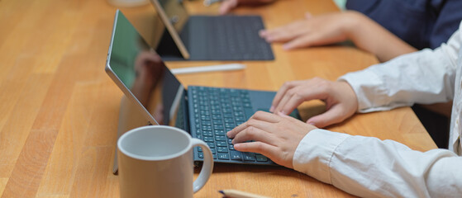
Q1. Work out how far the black keyboard @ (x=226, y=38) is from the camera's viewpoint. Answer in metres.
A1. ~1.53 metres

Q2. What distance separates point (x=377, y=120) from the camera (metres)?
A2. ~1.24 metres

Q3. The white stylus pen — depth (metres)?
A3. ~1.39 metres

Q4. How much distance lies between the black keyboard @ (x=226, y=38) and the white stylus pen @ (x=208, y=68), point to point (metres)?
A4. ~0.16 metres

Q5. How far off is point (x=391, y=111) from point (x=377, y=120) (metres)?
A5. ~0.04 metres

Q6. Check whether the distance from the camera to point (x=18, y=4) is below 0.7 metres. Write 1 for yes and 0 for no.
A6. 0

Q7. What distance separates point (x=235, y=72) from point (x=18, y=4) (metres)?
A7. ~0.56 metres

Q8. Depth of point (x=235, y=72) from the viewer (metres)?
A8. ~1.40 metres

